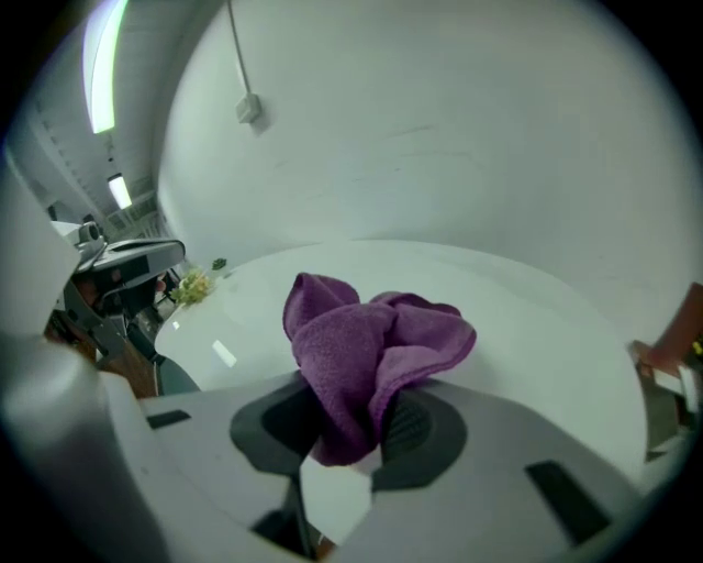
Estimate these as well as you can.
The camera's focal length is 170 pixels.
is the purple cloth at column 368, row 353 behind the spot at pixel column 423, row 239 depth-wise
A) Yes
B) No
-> B
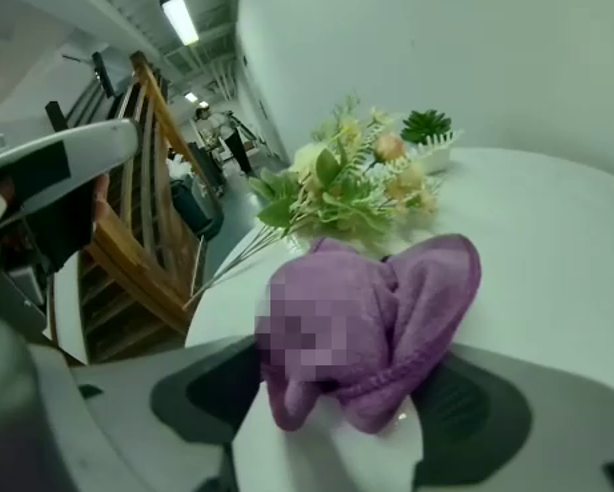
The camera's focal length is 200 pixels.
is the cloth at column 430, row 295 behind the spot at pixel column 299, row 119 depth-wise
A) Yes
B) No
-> B
